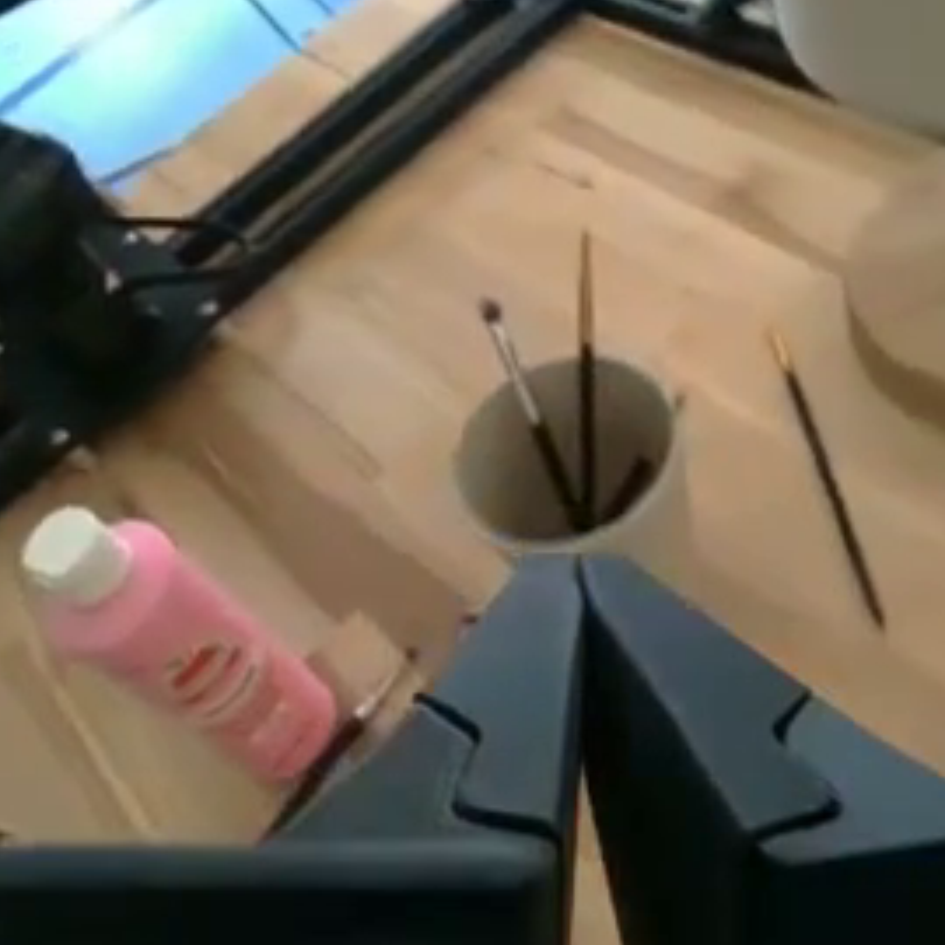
<question>Width of the white cap please. Report lengths in cm. Round it. Format: JSON</question>
<answer>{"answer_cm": 3}</answer>
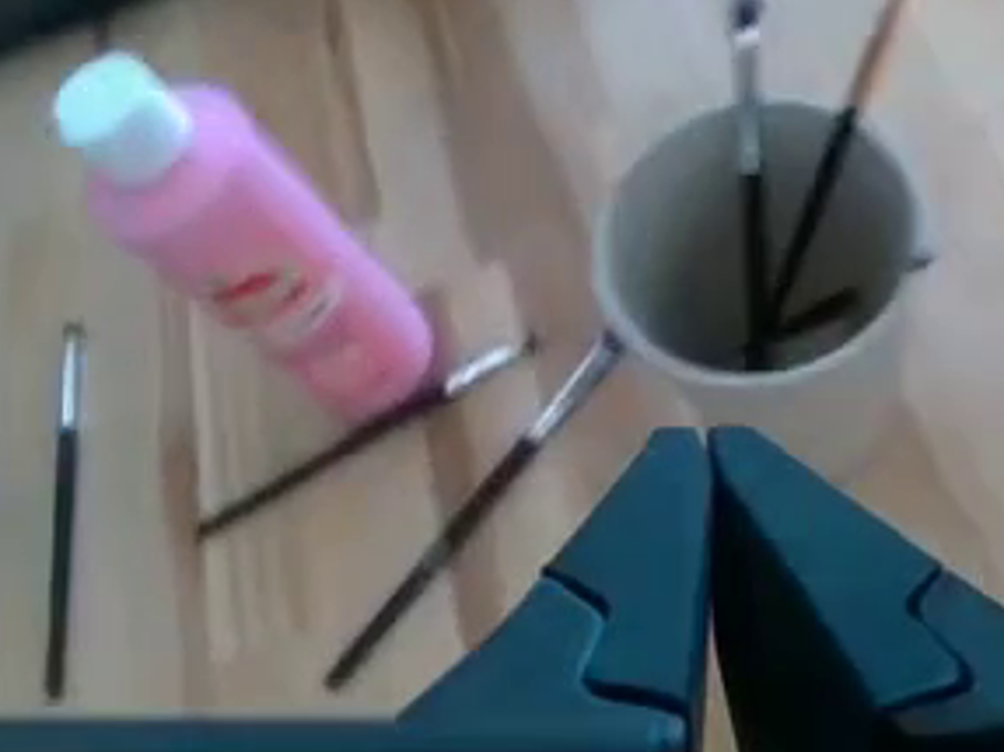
<question>Width of the pink bottle please. Report lengths in cm. Round it. Format: JSON</question>
<answer>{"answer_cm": 5}</answer>
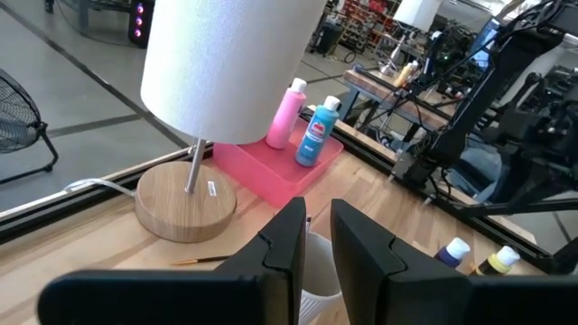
<question>Width of the teal bottle located at (x=326, y=116) please. Report lengths in cm. Round it. Format: JSON</question>
<answer>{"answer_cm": 5}</answer>
